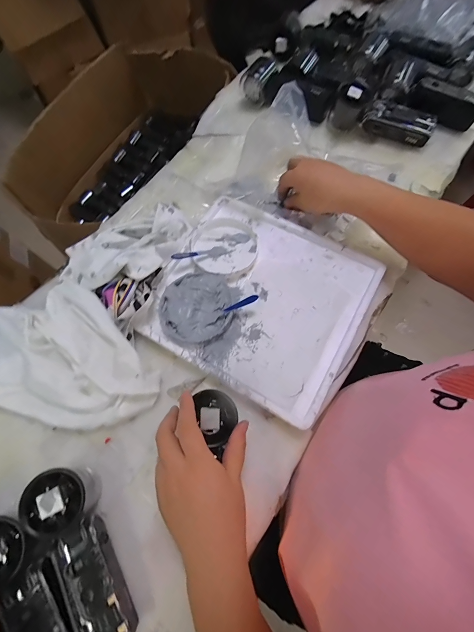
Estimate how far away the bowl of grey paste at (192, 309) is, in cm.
38.3
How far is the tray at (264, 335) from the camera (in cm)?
39.0
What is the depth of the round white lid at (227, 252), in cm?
42.3
